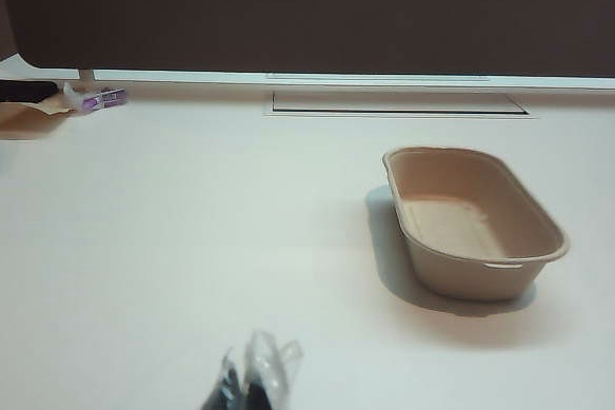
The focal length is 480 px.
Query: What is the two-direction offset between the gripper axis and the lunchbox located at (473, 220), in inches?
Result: Right 7.0 inches, down 6.1 inches
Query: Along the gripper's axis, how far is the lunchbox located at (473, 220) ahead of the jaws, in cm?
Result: About 31.6 centimeters
